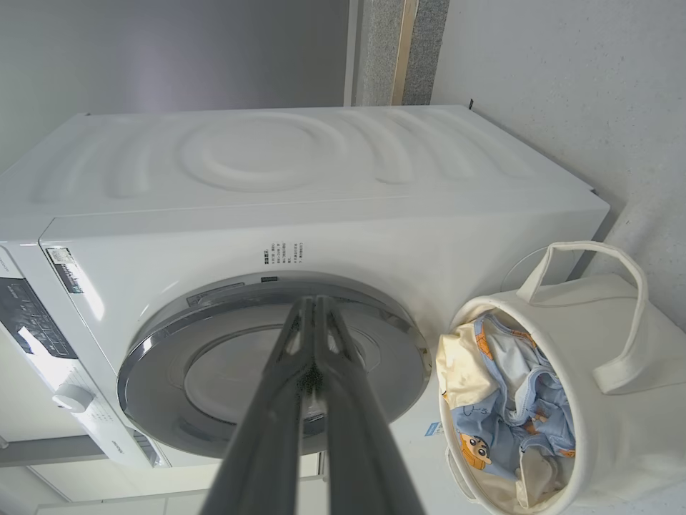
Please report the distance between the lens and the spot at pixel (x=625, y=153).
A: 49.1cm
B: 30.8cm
A
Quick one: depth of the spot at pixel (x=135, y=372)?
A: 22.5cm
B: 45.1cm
B
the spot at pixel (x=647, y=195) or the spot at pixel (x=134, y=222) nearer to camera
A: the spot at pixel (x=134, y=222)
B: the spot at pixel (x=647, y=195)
A
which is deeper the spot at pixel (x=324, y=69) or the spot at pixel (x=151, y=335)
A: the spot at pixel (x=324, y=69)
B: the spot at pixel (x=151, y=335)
A
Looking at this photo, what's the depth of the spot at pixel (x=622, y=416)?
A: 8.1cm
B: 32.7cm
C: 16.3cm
B
